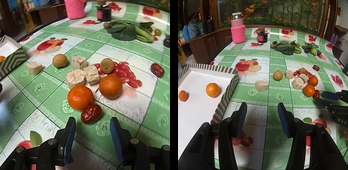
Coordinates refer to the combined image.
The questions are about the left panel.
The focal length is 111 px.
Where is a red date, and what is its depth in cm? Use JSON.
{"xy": [91, 114], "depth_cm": 12.4}
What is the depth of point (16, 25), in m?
2.523
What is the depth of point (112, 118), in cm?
11.3
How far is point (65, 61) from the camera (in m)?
0.193
